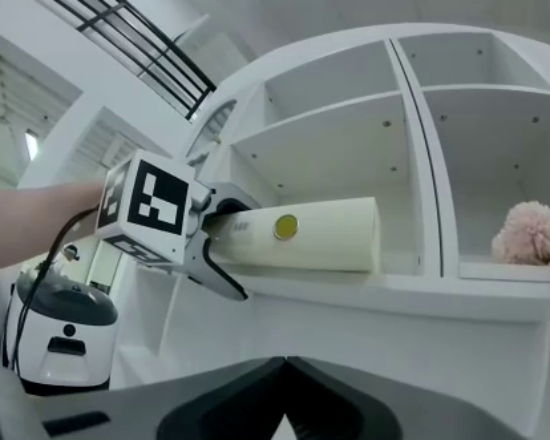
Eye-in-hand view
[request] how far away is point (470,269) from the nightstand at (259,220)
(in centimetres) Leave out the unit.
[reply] Not in view
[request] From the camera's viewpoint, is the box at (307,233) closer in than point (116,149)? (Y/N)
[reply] Y
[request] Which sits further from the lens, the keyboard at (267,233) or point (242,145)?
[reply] Not in the image
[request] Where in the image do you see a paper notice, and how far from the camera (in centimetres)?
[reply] Paper notice not found
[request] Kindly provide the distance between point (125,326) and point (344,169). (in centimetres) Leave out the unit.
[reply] 73.5
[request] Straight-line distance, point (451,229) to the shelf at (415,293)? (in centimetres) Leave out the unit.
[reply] 7.3
